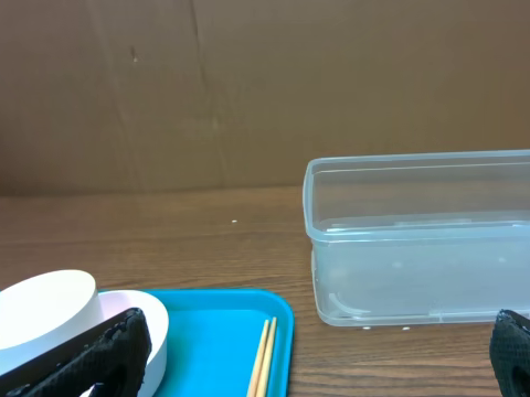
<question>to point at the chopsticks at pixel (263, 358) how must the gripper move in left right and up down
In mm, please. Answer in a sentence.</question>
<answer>The horizontal and vertical correction to target the chopsticks at pixel (263, 358) is 47 millimeters left and 178 millimeters down.</answer>
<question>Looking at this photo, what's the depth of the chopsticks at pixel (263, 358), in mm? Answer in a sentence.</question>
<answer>As far as I can tell, the chopsticks at pixel (263, 358) are 300 millimeters from the camera.</answer>
